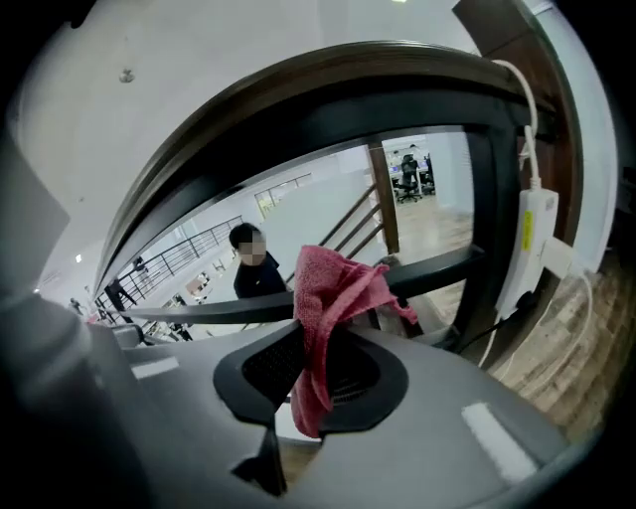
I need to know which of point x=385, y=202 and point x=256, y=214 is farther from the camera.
point x=256, y=214
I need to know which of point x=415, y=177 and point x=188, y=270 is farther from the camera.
point x=188, y=270
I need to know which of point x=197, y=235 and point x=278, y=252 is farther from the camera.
point x=197, y=235
